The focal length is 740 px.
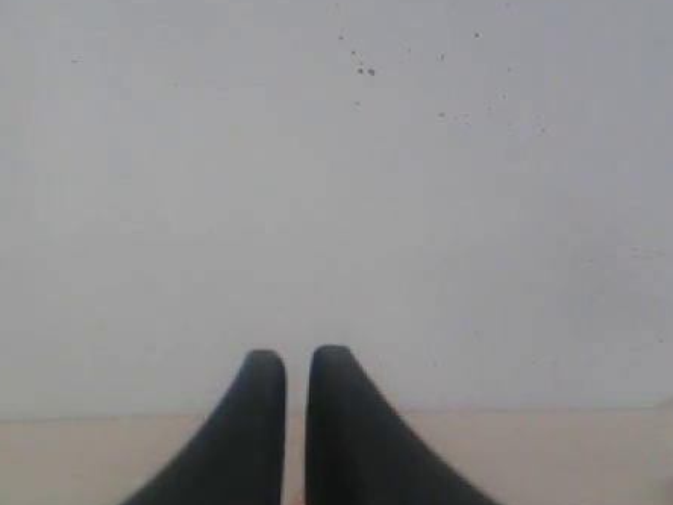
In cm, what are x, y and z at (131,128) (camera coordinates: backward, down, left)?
(-63.7, -10.8, 17.8)

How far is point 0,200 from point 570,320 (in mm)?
535

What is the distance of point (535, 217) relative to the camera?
0.694 m

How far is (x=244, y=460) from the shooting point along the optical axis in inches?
3.33

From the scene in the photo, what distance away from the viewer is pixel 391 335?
2.350 feet

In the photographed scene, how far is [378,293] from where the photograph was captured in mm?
703

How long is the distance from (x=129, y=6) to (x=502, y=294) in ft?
1.380

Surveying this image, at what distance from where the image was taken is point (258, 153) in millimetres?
655

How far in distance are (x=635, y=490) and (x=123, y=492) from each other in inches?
15.93

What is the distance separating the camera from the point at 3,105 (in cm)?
62.2

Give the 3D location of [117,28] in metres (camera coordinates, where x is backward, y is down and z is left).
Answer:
(-0.612, -0.187, 0.182)

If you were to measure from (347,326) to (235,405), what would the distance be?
0.613 metres

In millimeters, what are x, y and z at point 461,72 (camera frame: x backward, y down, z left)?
(-650, -156, -108)

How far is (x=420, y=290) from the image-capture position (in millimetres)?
705

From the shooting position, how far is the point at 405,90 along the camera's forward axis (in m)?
0.651

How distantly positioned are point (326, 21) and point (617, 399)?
459mm

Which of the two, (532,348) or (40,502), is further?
(532,348)

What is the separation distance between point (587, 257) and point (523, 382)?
0.137m

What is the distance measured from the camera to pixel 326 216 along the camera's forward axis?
0.677 m
